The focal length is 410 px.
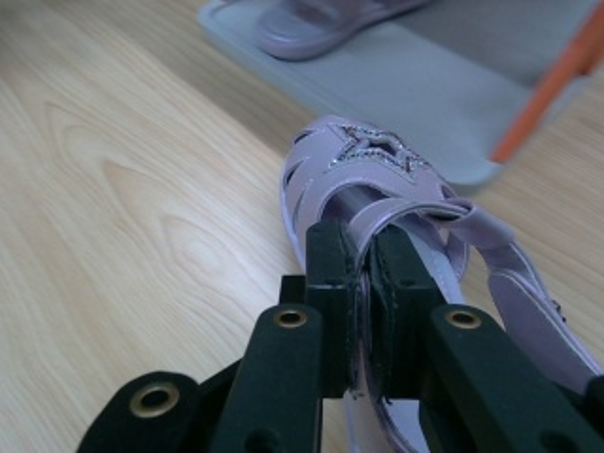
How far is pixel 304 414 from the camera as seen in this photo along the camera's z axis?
0.050m

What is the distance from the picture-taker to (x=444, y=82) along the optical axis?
255 mm

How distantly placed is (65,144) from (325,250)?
21.8 cm

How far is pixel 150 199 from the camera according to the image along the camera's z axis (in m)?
0.218

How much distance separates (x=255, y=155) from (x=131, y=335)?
113 mm

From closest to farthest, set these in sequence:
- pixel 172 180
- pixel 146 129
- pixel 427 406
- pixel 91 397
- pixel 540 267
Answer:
pixel 427 406 → pixel 91 397 → pixel 540 267 → pixel 172 180 → pixel 146 129

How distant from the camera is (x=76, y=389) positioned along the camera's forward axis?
0.542ft

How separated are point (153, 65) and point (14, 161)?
107mm

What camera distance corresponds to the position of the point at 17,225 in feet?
0.696

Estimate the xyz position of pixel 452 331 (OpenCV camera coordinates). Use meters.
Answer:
(0.024, 0.017, 0.065)

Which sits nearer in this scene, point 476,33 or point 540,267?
point 540,267

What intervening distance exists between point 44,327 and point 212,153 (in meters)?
0.118

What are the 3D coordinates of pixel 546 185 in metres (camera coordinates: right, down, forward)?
(0.133, -0.022, 0.218)

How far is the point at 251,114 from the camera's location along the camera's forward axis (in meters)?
0.254

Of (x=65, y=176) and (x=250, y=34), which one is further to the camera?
(x=250, y=34)

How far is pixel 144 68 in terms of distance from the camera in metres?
0.283

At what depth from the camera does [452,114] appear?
9.36 inches
